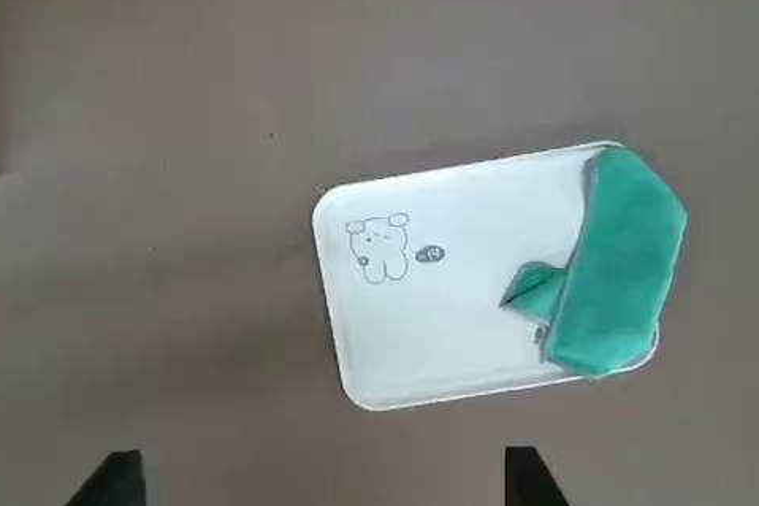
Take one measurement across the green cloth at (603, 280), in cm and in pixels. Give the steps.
True size ≈ 19.3 cm
Edges: (552, 361), (666, 184)
Apparent size = √((666 - 552)² + (361 - 184)²) = 211 px
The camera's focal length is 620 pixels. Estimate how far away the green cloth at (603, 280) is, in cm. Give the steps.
Depth = focal length · true size / apparent size = 620 · 19.3 / 211 = 56.7 cm
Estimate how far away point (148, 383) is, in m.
0.60
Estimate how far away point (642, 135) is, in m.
0.57
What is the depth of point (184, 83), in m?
0.57
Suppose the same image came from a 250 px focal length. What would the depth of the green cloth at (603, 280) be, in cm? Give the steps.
Depth = focal length · true size / apparent size = 250 · 19.3 / 211 = 22.9 cm
